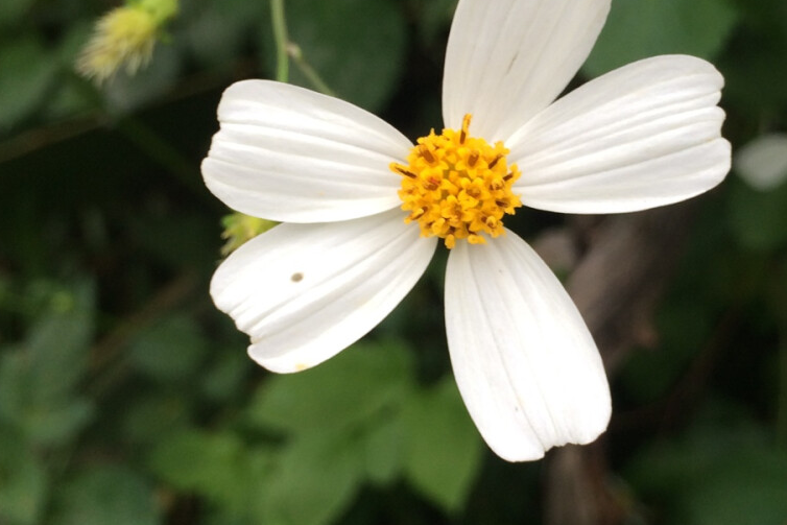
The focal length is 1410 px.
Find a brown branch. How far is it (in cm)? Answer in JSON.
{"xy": [582, 471], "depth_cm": 14.9}
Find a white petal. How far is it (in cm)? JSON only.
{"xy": [521, 351], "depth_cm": 10.2}
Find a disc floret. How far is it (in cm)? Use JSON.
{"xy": [457, 186], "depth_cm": 10.3}
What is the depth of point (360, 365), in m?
0.150
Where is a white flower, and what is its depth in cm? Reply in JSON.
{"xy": [466, 194], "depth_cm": 10.3}
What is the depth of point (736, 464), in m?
0.148
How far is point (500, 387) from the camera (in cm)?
10.0
